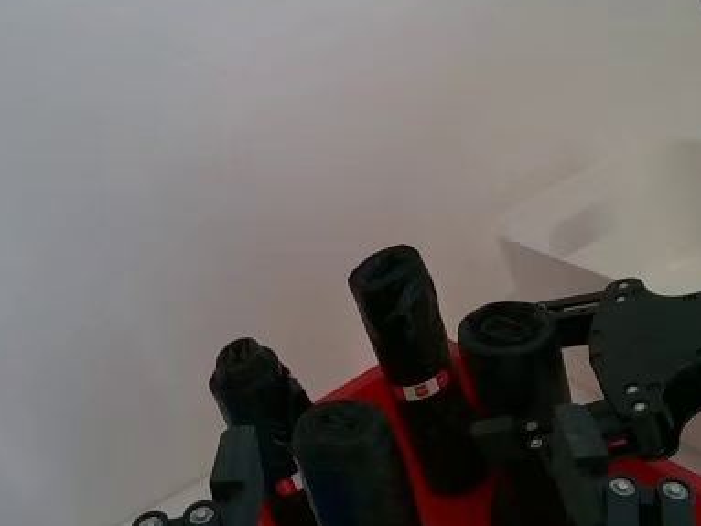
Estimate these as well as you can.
Estimate how far from the lens the surface at (227,290) is. [centimetres]
Roughly 53 centimetres
Estimate depth: the surface at (105,242). [centimetres]
Roughly 48 centimetres
Work out how far the surface at (302,464) is from the camera's viewpoint. [centimetres]
Roughly 29 centimetres
distance from camera to the surface at (359,462) in centimetres?
Roughly 28 centimetres
Check which of the surface at (114,233) and the surface at (575,250) is farther from the camera.
The surface at (575,250)
How distant is the surface at (302,464) from the surface at (575,250) in centimetres?
Roughly 36 centimetres
What distance separates the surface at (227,290) from the surface at (359,462) in centimetres?
Roughly 27 centimetres
Camera distance of the surface at (46,176) in centimetres?
Roughly 46 centimetres
